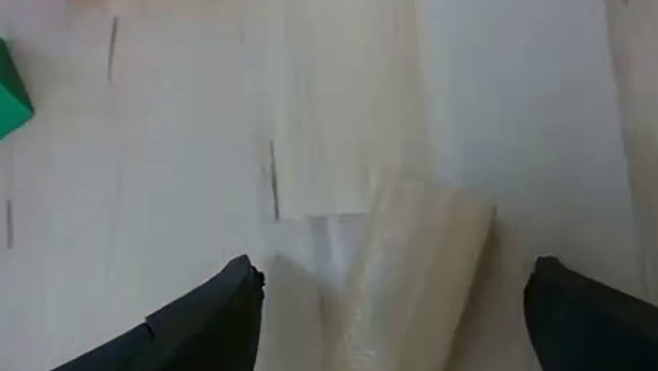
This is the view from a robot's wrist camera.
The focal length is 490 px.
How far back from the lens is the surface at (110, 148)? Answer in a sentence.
The surface at (110, 148) sits about 129 millimeters away.

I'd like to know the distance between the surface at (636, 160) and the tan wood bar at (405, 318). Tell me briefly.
Looks like 58 millimeters.

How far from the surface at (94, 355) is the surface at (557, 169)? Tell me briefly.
Straight line: 92 millimeters.

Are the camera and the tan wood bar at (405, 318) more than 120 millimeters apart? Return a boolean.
False

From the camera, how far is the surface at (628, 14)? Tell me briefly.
Around 103 millimeters.

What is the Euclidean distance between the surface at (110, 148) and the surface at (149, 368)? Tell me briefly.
About 83 millimeters apart.

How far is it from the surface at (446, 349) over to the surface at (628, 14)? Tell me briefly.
Approximately 81 millimeters.

